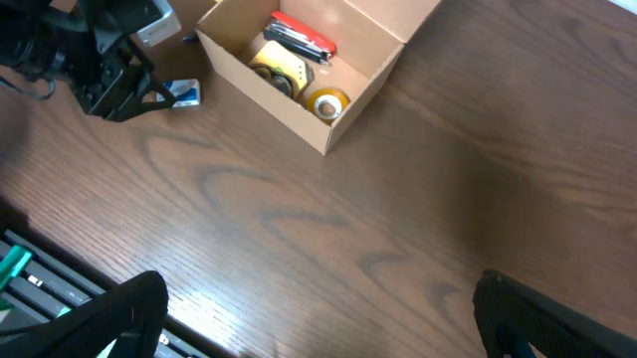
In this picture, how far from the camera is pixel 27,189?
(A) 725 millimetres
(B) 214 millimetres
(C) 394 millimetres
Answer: C
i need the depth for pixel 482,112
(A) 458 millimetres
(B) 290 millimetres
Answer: A
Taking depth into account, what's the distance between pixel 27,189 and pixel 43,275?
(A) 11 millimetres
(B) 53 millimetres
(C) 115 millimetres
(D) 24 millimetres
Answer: C
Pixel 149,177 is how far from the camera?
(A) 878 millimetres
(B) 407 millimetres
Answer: B
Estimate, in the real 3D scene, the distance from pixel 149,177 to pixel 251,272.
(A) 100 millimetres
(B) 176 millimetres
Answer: B
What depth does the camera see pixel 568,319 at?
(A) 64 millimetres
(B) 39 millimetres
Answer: A
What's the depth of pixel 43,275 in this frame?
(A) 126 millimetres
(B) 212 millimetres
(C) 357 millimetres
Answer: C
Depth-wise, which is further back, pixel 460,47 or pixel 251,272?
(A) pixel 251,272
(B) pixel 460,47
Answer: B
